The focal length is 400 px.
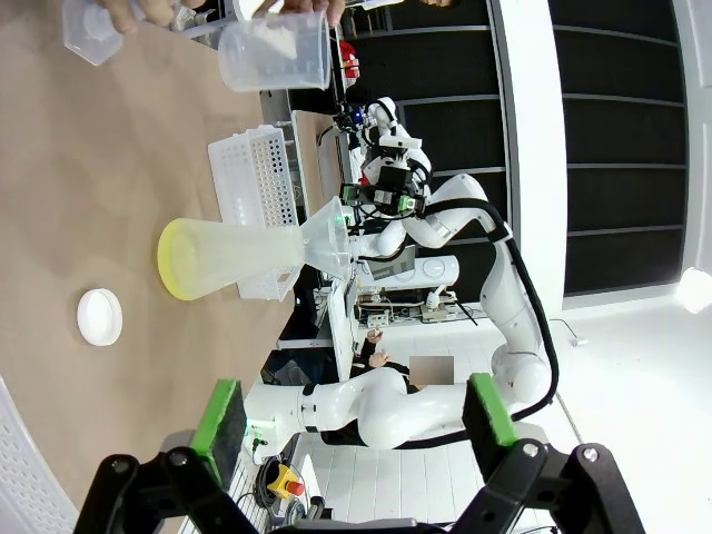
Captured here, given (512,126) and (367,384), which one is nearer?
(367,384)

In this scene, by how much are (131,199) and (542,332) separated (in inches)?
30.80

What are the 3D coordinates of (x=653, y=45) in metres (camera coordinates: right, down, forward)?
(3.682, -2.824, 3.344)

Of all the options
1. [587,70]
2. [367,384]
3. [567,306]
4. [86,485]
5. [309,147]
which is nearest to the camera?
[86,485]

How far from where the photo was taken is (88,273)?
1.033 feet

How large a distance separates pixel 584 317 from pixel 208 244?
5206mm

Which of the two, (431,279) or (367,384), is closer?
(367,384)

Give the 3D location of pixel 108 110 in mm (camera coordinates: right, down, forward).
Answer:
(-258, -172, 342)

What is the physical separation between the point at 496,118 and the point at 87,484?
470.6 centimetres

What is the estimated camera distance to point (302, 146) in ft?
5.66

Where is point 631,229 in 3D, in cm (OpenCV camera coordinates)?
(363.5, -58.8, 438.9)

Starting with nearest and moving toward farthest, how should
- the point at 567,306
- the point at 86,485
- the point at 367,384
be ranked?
the point at 86,485
the point at 367,384
the point at 567,306

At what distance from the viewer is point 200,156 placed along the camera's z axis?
0.56 metres

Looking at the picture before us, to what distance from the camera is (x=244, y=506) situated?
835mm

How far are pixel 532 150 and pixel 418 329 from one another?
8.487 ft

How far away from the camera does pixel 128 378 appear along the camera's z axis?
0.36m

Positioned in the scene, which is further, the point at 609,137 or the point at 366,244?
the point at 609,137

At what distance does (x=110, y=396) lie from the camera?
0.32m

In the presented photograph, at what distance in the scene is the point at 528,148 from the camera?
399.4 cm

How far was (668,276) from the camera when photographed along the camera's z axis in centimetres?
465.9

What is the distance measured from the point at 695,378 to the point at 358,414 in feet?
14.03

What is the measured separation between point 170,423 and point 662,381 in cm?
448.7

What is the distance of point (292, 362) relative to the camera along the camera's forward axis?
2616 millimetres
